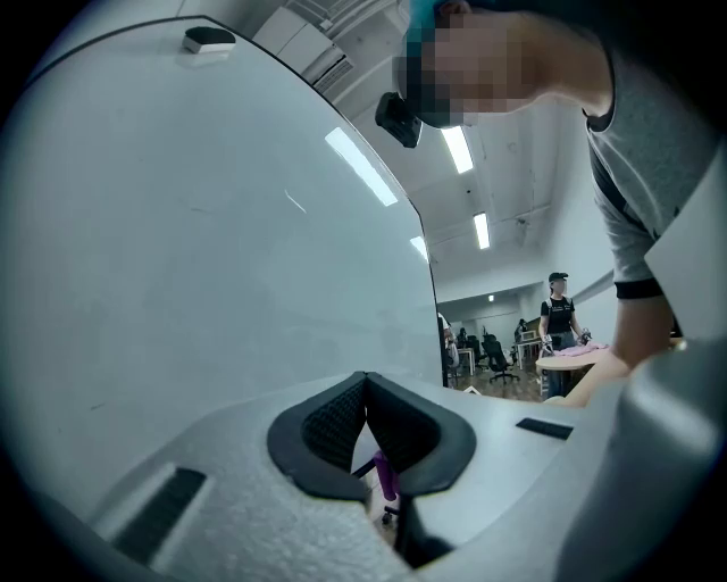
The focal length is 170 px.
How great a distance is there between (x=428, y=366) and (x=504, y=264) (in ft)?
15.27

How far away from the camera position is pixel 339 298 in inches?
9.94

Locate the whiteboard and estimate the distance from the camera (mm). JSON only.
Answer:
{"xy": [227, 227], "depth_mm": 141}

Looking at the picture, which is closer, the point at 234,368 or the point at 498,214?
the point at 234,368

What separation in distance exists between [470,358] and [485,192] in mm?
3836

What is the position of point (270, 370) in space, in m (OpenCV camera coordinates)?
(-0.093, 0.084, 0.150)

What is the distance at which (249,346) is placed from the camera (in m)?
0.14

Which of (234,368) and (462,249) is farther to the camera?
(462,249)

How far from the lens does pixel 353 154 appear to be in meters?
0.40

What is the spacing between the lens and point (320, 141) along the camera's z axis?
0.965 feet

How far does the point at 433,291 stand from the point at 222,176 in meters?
0.76

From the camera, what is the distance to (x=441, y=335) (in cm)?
65.9

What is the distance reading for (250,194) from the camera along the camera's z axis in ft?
0.54

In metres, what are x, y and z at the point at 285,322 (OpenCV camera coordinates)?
(-0.086, 0.040, 0.177)

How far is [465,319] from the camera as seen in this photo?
15.599 feet

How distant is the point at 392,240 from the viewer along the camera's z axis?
0.47m

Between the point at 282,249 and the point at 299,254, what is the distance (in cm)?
2.4

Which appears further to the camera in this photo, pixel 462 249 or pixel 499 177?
pixel 462 249
